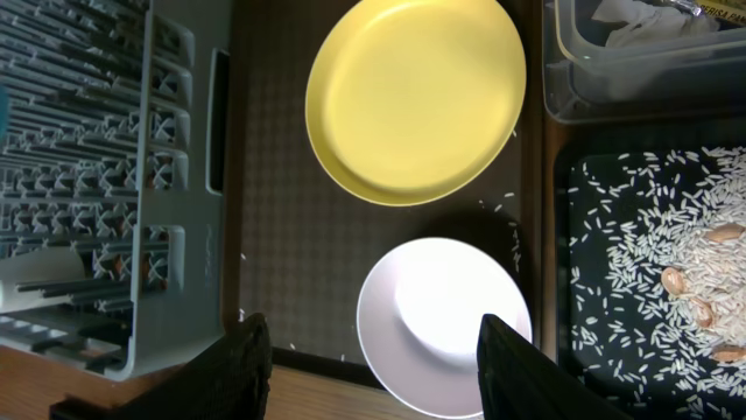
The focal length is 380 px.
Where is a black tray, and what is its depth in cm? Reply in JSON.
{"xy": [595, 151], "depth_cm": 26.1}
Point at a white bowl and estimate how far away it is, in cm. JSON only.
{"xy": [436, 285], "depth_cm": 29.9}
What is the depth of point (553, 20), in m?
0.274
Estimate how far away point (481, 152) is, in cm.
29.3
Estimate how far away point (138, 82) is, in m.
0.366
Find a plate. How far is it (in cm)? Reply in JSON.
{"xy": [415, 91], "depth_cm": 32.0}
